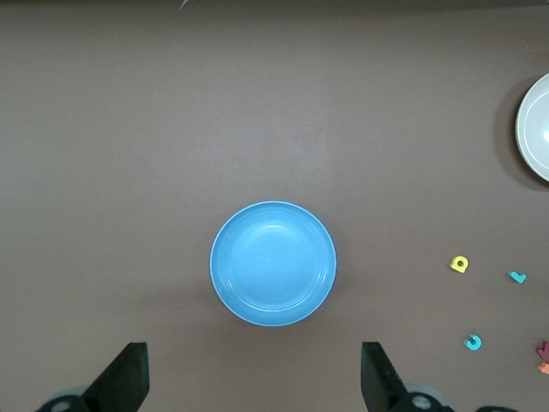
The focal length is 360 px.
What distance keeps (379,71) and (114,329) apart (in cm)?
60.2

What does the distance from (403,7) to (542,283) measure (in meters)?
0.520

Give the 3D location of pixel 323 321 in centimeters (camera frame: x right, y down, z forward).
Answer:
(8.1, 19.0, 58.9)

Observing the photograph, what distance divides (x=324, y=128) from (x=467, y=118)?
0.789 ft

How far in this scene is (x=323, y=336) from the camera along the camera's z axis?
58.9 cm

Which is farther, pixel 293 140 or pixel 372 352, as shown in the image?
pixel 293 140

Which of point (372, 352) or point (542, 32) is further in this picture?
point (542, 32)

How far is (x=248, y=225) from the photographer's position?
0.579m

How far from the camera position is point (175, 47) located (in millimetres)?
581

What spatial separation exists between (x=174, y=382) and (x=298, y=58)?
56.5cm

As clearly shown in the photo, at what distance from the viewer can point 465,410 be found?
0.598 metres

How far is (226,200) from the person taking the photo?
1.916 feet

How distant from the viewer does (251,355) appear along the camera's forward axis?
23.06 inches

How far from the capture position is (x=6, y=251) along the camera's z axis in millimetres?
573

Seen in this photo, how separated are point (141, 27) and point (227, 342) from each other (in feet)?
1.723

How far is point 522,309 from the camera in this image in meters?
0.601

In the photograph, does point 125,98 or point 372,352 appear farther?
point 125,98

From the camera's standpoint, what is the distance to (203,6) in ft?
1.912

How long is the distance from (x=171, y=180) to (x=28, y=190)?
0.227 metres

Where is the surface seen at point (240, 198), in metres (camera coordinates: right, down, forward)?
(-0.055, -0.013, 0.585)

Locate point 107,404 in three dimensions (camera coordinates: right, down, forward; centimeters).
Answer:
(-5.4, 6.4, 11.5)
